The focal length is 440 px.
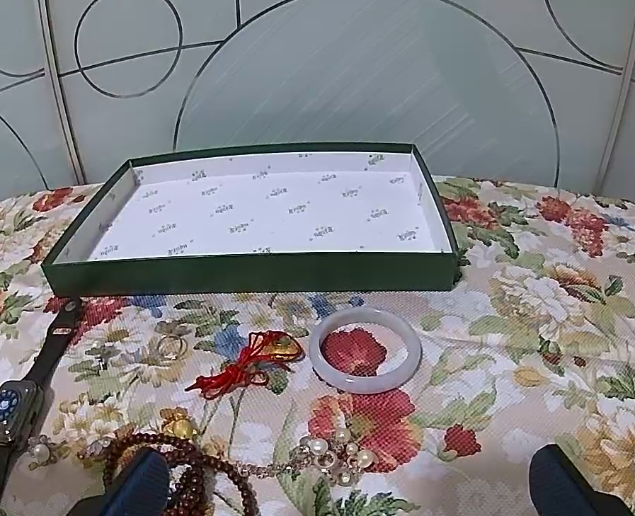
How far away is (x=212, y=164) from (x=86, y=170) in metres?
0.225

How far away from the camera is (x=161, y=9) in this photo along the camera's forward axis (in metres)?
0.427

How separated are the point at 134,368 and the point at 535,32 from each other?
1.699ft

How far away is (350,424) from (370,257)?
11.7cm

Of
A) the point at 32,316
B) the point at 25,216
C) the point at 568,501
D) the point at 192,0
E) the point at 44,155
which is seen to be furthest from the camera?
the point at 44,155

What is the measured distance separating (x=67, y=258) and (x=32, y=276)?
0.056 meters

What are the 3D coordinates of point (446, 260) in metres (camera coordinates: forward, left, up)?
(0.299, -0.090, -0.001)

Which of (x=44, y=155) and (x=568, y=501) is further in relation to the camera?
(x=44, y=155)

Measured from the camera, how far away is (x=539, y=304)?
0.998 feet

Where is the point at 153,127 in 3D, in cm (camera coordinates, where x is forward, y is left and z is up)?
(51.8, 20.9, 17.3)

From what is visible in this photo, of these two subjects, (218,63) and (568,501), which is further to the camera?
(218,63)

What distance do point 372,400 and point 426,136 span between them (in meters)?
0.364

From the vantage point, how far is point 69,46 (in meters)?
0.447

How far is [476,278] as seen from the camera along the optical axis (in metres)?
0.330

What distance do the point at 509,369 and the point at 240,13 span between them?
1.460 ft

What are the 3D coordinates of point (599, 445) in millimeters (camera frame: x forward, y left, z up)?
(200, -167, -105)

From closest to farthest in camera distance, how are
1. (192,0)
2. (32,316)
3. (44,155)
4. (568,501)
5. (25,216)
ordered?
(568,501), (32,316), (192,0), (25,216), (44,155)

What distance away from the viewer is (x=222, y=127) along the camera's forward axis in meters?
0.516

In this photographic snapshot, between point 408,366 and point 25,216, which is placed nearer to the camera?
point 408,366

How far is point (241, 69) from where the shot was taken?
1.547ft

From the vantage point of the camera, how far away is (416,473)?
0.199m

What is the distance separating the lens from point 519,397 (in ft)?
0.768

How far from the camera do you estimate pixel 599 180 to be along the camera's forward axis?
50.3cm
